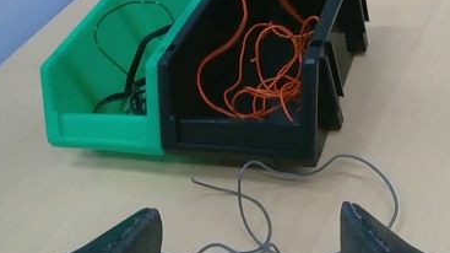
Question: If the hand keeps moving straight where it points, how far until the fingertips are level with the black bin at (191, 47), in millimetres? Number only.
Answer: 210

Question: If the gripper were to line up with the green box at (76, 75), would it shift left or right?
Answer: left

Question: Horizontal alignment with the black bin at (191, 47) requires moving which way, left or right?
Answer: left

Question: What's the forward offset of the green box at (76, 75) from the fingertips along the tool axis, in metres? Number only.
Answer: 0.229

